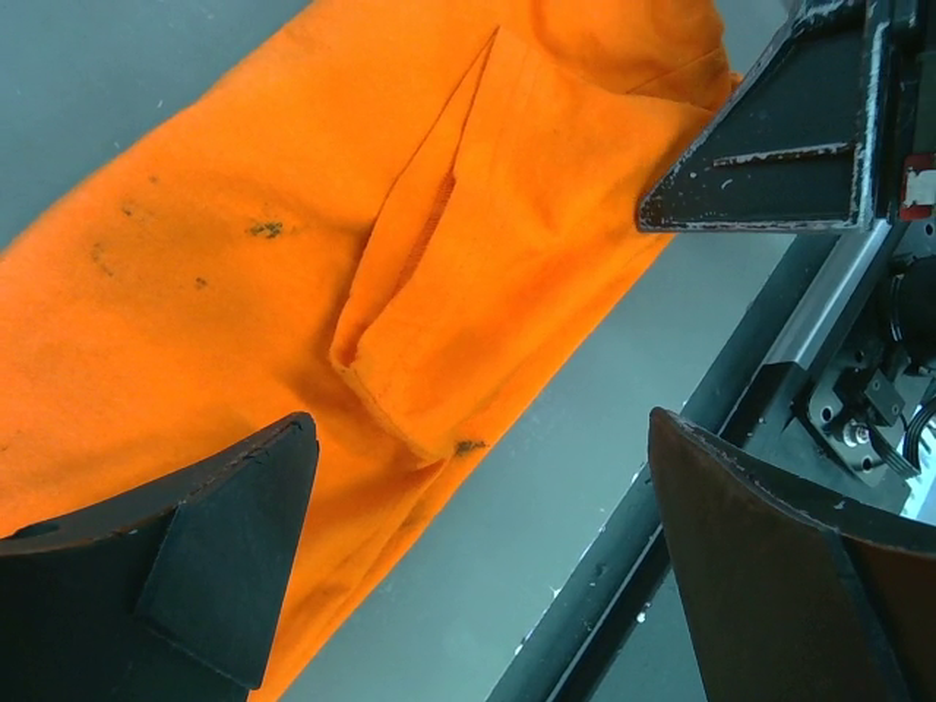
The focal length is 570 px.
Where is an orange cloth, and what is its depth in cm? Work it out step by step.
Position in the image: (378, 234)
Opposite edges: (178, 115), (523, 409)
Apparent size = √((523 − 178)² + (409 − 115)²) = 453 px
Actual size ≈ 15.0 cm
Distance from the camera = focal length × actual size / apparent size = 570 × 15.0 / 453 = 18.9 cm
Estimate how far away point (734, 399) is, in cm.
29.8
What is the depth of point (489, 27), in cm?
21.3
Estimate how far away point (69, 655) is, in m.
0.064
